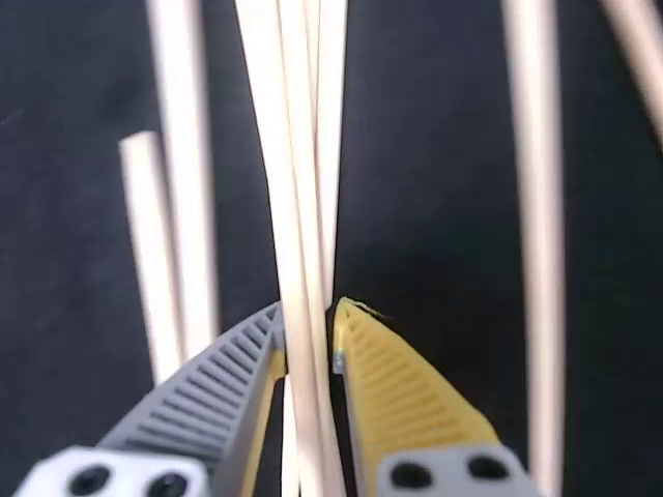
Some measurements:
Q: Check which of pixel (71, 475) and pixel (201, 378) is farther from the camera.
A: pixel (201, 378)
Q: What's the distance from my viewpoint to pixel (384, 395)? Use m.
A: 0.096m
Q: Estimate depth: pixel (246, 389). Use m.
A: 0.098m
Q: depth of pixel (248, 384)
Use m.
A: 0.100m
